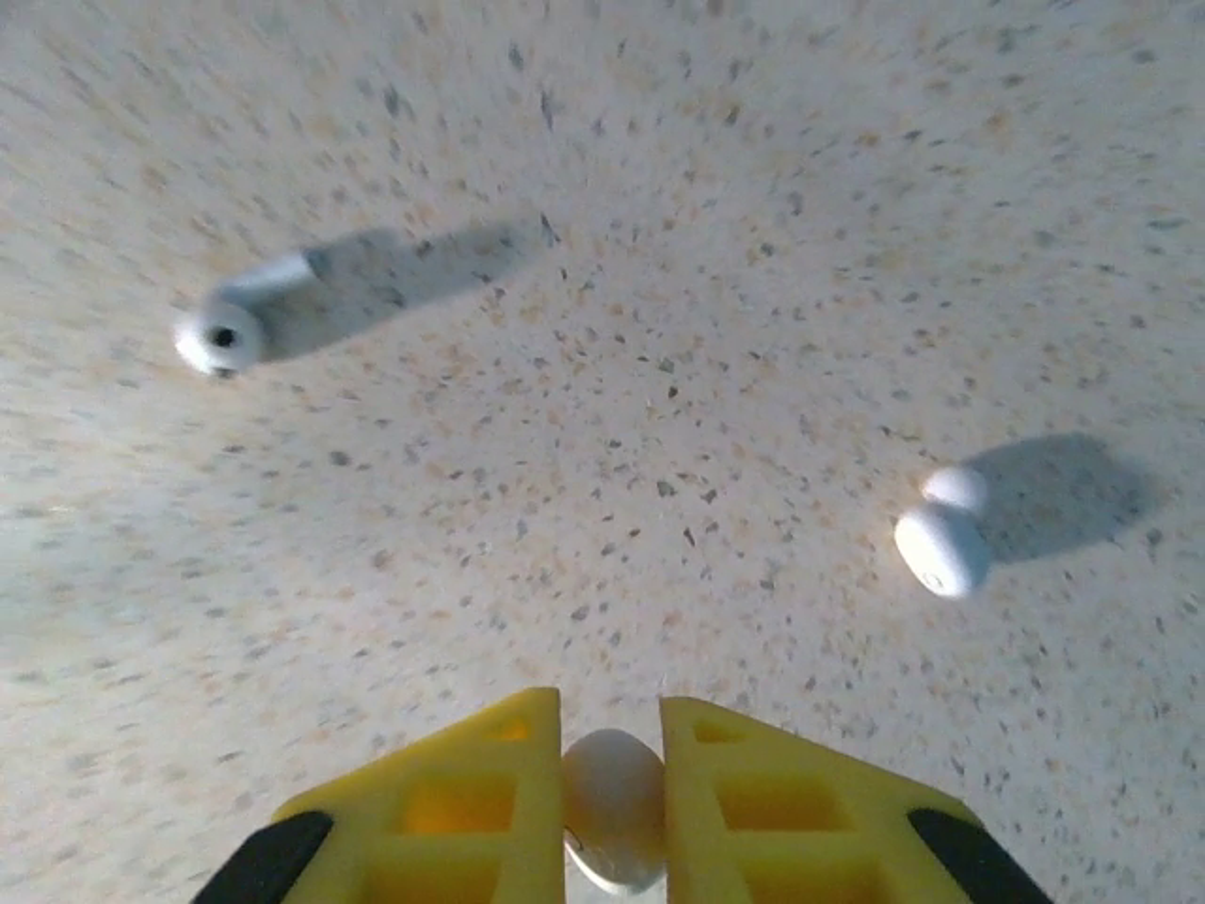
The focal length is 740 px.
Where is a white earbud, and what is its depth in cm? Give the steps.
Location: (944, 547)
Edge pixels: (940, 471), (943, 596)
Size in the image = sqrt((943 - 940)**2 + (596 - 471)**2) = 125 px
True size ~ 2.6 cm
Depth = focal length * true size / size in the image = 740 * 2.6 / 125 = 15.4 cm
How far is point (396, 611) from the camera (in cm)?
16.5
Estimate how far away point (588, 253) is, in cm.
15.3
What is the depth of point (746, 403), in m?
0.158
